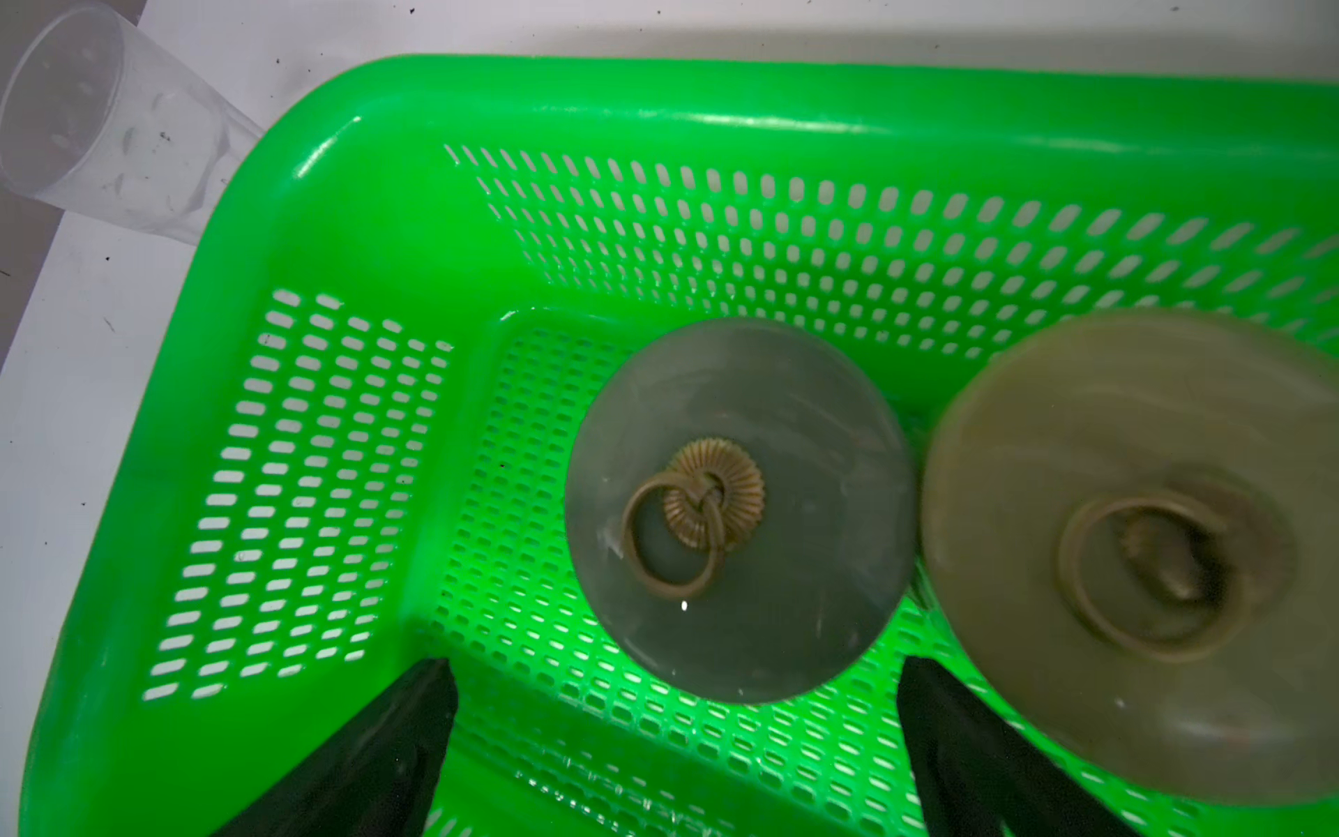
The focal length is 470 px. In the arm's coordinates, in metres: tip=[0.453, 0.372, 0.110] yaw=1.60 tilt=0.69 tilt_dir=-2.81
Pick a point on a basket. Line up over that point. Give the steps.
Basket: pixel (476, 222)
Where the gripper would land: (675, 679)
Gap right in the picture ≈ -0.085 m
Gap up in the picture ≈ 0.131 m
Picture right, in the arm's axes = (cos(yaw), sin(yaw)) = (cos(1.60), sin(1.60)) = (-0.029, 1.000)
Picture up, in the arm's axes = (-sin(yaw), cos(yaw)) = (-1.000, -0.029)
Move = gap right × picture right + gap up × picture up = -0.085 × (-0.029, 1.000) + 0.131 × (-1.000, -0.029) = (-0.129, -0.089) m
Goal = tip + move = (0.453, 0.372) + (-0.129, -0.089) = (0.324, 0.283) m
Distance to move = √((-0.129)² + (-0.089)²) = 0.157 m
Lined up already (within 0.02 m)? 0.157 ≥ 0.02, so no
